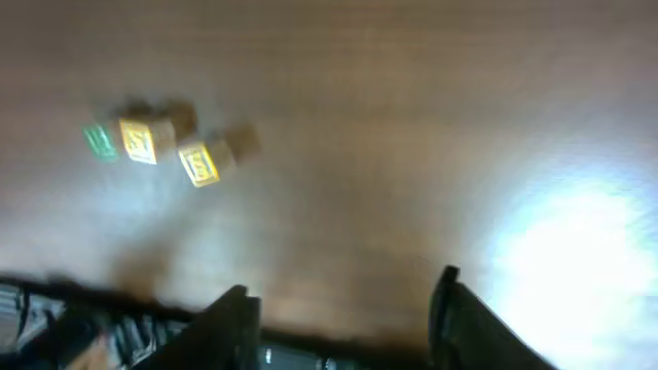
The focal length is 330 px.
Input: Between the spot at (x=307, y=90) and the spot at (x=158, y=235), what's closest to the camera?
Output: The spot at (x=307, y=90).
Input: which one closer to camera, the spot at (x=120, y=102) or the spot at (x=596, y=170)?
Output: The spot at (x=596, y=170).
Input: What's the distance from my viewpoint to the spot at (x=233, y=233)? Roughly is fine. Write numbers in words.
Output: Fifteen inches.
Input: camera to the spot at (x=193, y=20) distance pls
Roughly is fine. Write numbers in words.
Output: Eleven inches.
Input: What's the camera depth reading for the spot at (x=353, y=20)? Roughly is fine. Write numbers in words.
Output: Ten inches.
